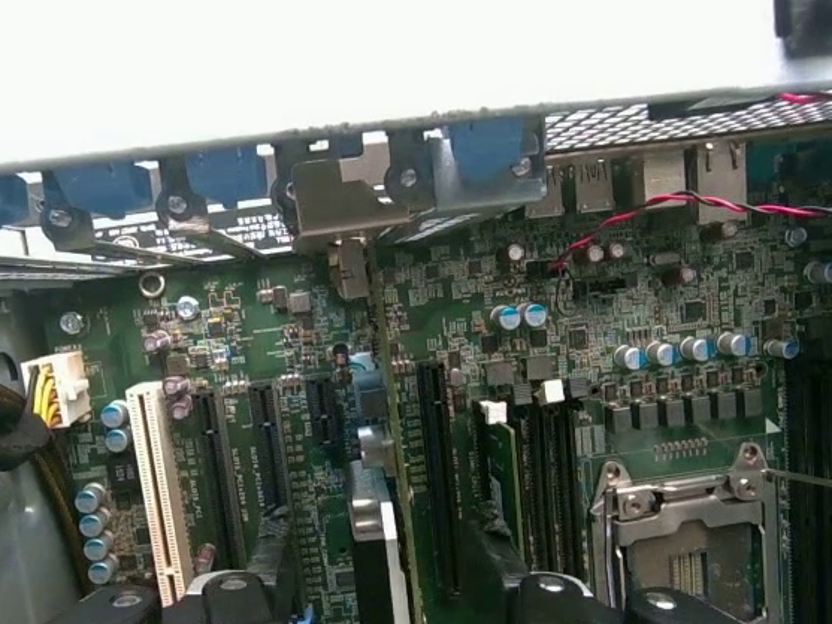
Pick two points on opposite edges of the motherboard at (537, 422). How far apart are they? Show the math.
Actual span ≈ 27.1 cm
Edges: (80, 491), (786, 385)
Apparent span = √((786 - 80)² + (491 - 385)²) = 714 px
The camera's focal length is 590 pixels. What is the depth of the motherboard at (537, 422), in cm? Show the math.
Depth = focal length · actual span / apparent span = 590 · 27.1 / 714 = 22.4 cm
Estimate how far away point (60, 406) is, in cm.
19.1
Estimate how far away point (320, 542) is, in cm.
22.5
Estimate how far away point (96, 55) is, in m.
0.061
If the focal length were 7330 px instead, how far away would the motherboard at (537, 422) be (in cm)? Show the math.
Depth = focal length · actual span / apparent span = 7330 · 27.1 / 714 = 278.2 cm
